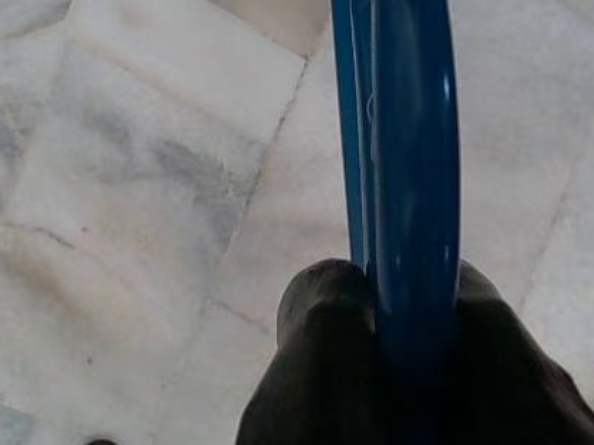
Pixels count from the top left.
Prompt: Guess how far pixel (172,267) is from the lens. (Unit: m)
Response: Somewhere near 0.68 m.

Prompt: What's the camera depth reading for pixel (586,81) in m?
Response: The depth is 0.67 m.

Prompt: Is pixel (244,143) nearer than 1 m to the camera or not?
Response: Yep

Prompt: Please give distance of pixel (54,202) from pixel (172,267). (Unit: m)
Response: It comes to 0.17 m.

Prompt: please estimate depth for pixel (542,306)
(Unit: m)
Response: Somewhere near 0.65 m.

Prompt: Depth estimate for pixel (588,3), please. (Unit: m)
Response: 0.67 m, roughly.

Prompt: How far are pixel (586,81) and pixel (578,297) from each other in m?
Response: The distance is about 0.25 m.

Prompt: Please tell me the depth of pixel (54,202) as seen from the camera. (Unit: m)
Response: 0.70 m, roughly.

